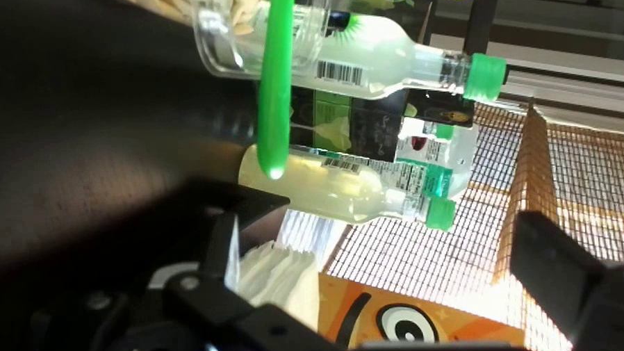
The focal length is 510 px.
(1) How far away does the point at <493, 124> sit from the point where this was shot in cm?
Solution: ~201.3 cm.
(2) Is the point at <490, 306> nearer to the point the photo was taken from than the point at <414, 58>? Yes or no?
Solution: No.
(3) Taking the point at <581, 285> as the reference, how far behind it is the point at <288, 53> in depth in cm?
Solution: ~5.0 cm.
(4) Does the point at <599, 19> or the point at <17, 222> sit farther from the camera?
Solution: The point at <599, 19>.
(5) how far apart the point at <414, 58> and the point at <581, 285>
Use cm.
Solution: ~18.3 cm.
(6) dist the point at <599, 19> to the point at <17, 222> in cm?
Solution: ~290.6 cm.
